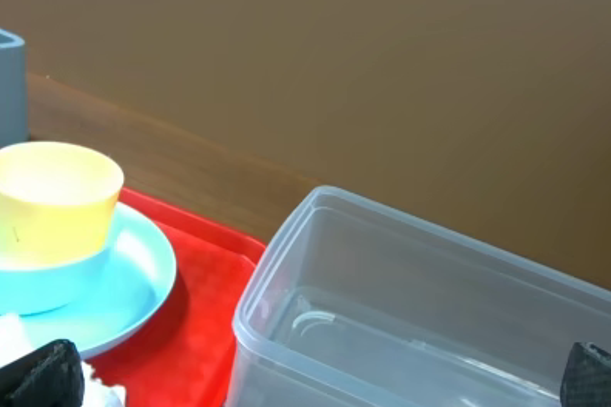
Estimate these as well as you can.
end effector advance needed to reach the cup seen at x=54, y=181 ... 21cm
end effector lateral offset to the cup seen at x=54, y=181 ... 17cm to the left
